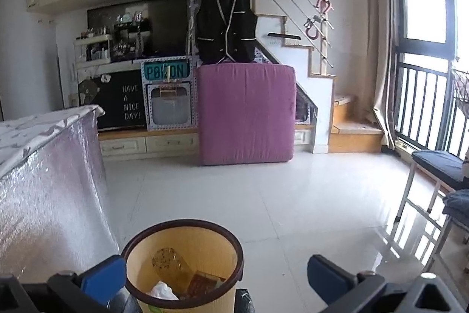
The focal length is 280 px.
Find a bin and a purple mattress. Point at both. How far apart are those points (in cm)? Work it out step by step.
Bin: pixel (208, 246), depth: about 64.3 cm
Purple mattress: pixel (245, 101), depth: about 196.5 cm
Difference across the image: about 78.3 cm
Depth difference = 196.5 - 64.3 = 132.2 cm
Straight-line distance = sqrt(difference across the image^2 + depth difference^2) = sqrt(78.3^2 + 132.2^2) = 153.6 cm
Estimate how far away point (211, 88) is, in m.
1.915
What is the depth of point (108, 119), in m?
2.229
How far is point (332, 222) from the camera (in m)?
1.485
